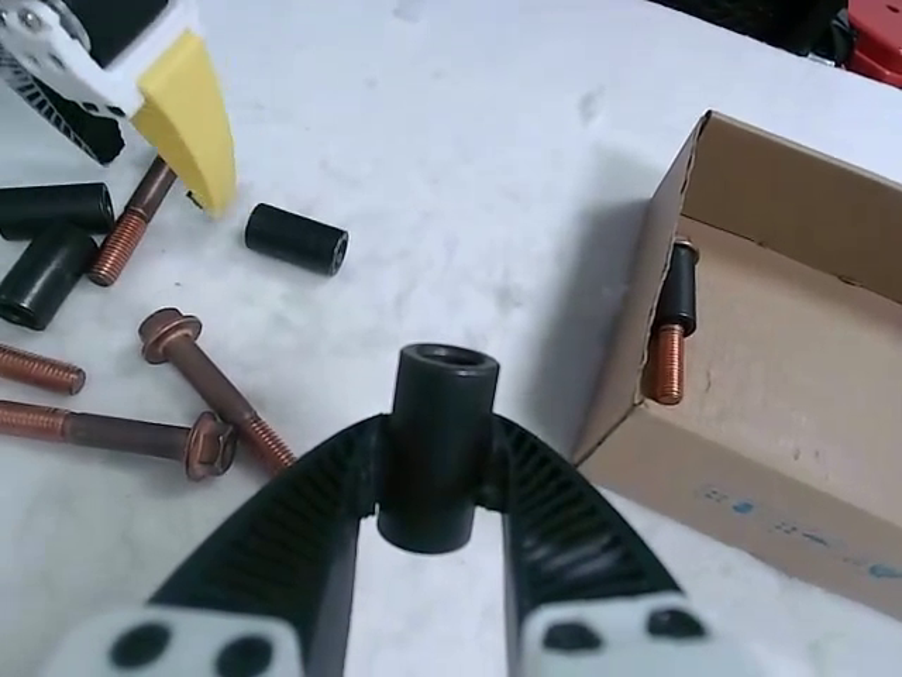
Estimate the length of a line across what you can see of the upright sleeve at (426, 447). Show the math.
Real size ≈ 2.3 cm
Opposite edges: (378, 441), (498, 458)
Size in pixels = √((498 - 378)² + (458 - 441)²) = 121 px
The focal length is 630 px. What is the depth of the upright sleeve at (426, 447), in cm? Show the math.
Depth = focal length · real size / size in pixels = 630 · 2.3 / 121 = 12.0 cm
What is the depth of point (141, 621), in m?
0.076
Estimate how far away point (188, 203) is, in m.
0.244
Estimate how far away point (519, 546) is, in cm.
9.4
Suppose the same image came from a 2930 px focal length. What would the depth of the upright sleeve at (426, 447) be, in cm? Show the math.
Depth = focal length · real size / size in pixels = 2930 · 2.3 / 121 = 55.7 cm
